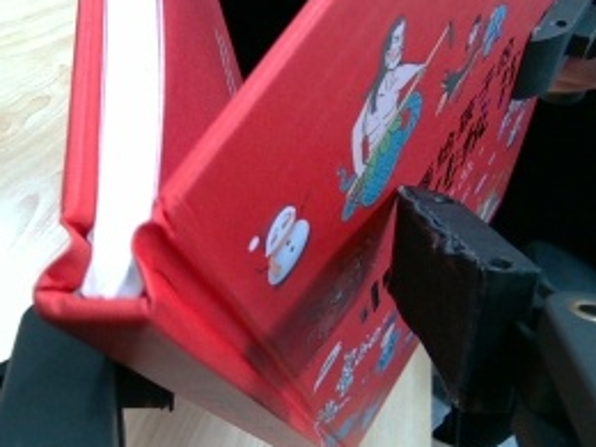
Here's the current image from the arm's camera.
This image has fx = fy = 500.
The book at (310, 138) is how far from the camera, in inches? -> The camera is separated from the book at (310, 138) by 2.9 inches.
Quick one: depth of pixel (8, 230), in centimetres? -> Measured from the camera, pixel (8, 230) is 29.3 centimetres away.
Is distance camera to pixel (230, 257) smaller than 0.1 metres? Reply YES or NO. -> YES
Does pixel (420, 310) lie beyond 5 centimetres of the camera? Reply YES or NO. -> YES
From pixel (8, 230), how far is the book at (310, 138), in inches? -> Pixel (8, 230) and the book at (310, 138) are 11.3 inches apart.
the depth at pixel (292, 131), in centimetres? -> The distance from the camera to pixel (292, 131) is 6.9 centimetres.
